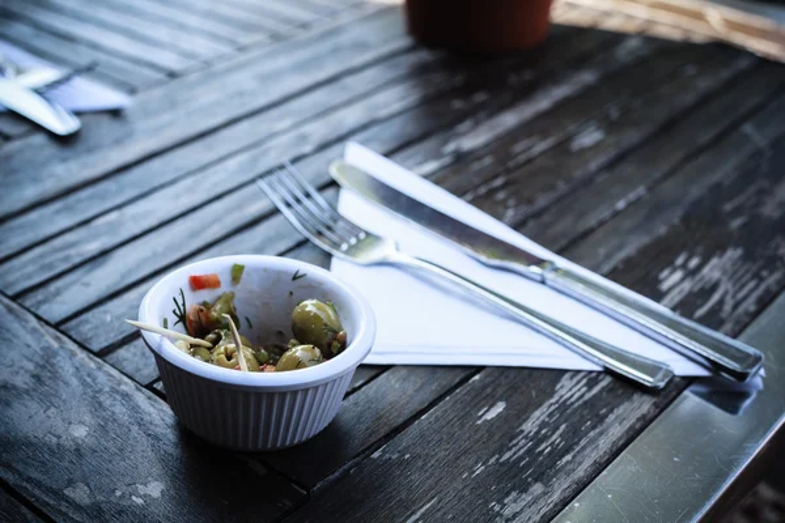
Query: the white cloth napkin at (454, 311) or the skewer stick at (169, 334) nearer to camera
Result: the skewer stick
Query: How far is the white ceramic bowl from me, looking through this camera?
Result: 43.6 cm
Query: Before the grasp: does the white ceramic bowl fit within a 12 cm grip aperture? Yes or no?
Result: yes
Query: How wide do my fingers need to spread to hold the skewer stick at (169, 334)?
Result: 0.2 cm
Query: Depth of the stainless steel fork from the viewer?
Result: 56.5 cm
